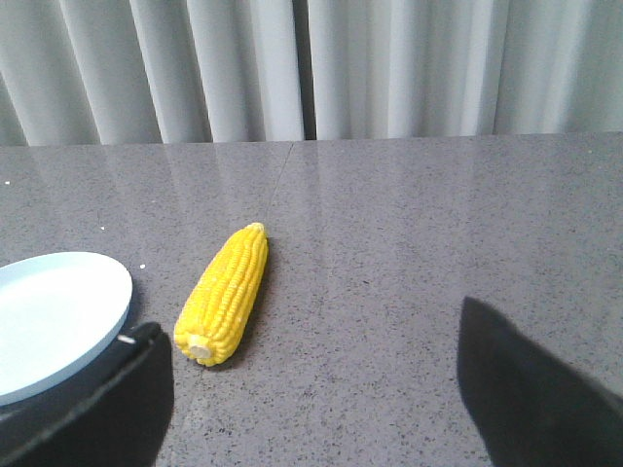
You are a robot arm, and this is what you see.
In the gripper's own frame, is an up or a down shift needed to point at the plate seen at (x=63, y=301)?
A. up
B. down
B. down
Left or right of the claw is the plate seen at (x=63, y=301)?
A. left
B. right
A. left
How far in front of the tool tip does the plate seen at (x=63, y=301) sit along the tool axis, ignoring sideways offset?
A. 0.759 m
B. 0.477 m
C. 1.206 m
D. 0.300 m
D. 0.300 m
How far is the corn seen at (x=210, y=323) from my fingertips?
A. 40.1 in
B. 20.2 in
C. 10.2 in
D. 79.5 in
C. 10.2 in
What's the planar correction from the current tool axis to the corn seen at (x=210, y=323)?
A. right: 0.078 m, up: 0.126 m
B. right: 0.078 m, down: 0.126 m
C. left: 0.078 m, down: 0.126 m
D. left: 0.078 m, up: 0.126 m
C. left: 0.078 m, down: 0.126 m
